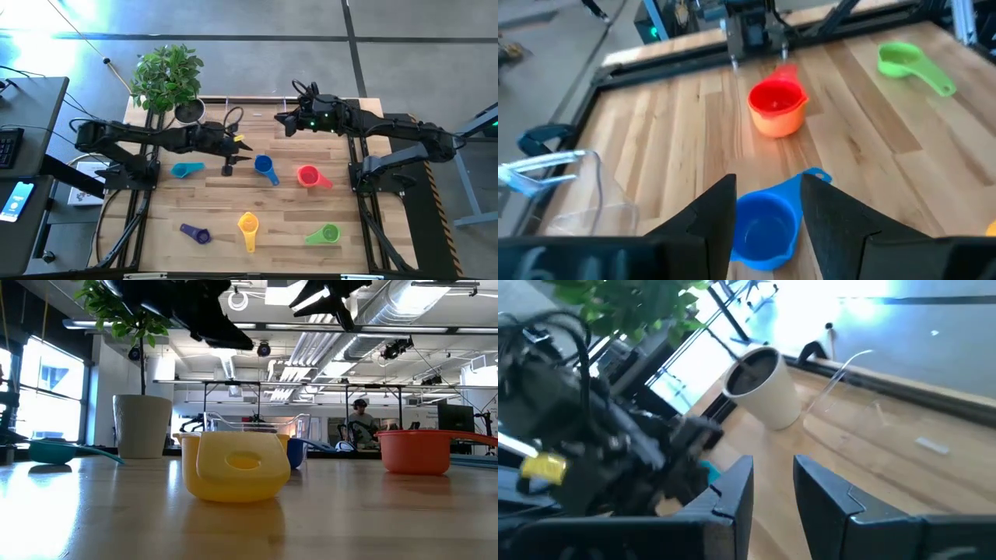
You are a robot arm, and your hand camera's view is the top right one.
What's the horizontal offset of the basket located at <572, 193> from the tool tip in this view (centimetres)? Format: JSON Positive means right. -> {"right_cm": -28.3}
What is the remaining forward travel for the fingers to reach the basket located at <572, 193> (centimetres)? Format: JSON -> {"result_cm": 23.6}
